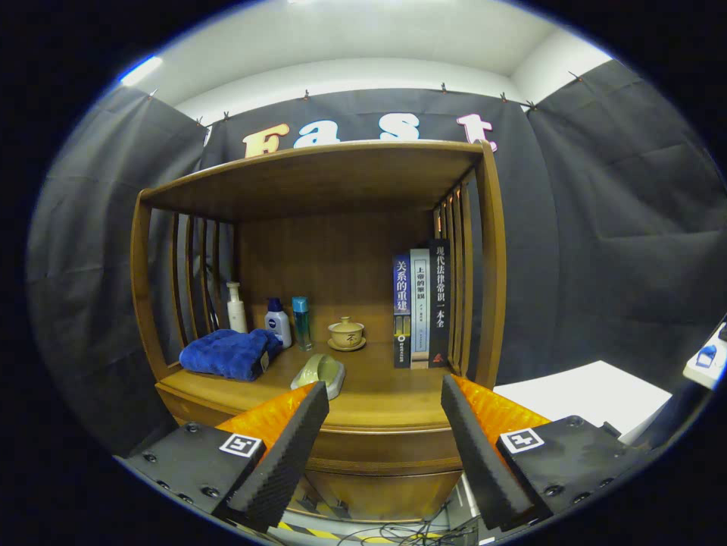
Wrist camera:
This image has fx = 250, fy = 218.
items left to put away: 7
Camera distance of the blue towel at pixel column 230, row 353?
39 cm
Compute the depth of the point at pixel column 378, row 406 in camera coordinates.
31 cm
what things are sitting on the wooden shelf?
towel, bottles, lidded cup, slipper, books
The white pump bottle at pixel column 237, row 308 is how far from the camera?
58 cm
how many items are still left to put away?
7 items
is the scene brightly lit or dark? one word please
bright
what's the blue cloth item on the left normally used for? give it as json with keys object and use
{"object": "towel", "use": "drying things off"}
